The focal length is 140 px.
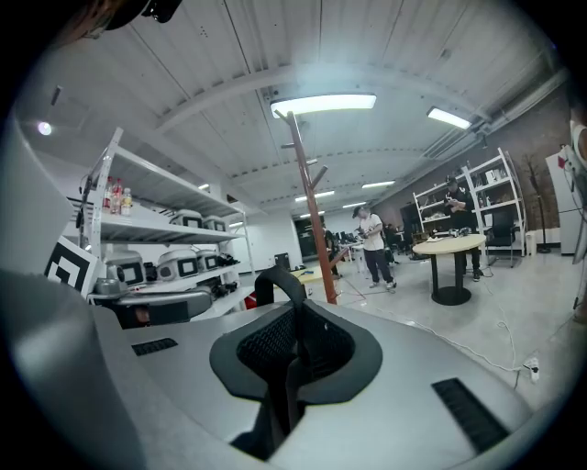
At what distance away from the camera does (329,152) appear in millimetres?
2634

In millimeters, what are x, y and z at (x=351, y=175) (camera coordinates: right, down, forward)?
(1529, -1748, 3826)

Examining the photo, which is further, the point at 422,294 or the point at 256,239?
the point at 256,239

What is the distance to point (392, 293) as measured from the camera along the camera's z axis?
78.00 inches

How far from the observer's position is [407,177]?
13.056 feet

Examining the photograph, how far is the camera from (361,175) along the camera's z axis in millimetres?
3926

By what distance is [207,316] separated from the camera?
1.039m

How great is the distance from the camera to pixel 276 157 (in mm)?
2496

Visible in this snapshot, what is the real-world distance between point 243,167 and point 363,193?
4308 mm

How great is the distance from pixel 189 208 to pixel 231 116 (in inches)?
51.54

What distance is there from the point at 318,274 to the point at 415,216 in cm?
440.4

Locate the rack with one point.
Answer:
(312, 221)

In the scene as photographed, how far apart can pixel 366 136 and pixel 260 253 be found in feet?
17.559

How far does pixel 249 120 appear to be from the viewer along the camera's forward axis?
1.513 meters

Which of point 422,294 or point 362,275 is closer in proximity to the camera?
point 422,294

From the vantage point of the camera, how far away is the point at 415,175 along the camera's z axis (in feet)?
11.963

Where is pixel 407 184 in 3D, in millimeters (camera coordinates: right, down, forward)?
(3838, -1769, 4092)

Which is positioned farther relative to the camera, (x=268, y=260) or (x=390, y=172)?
(x=268, y=260)
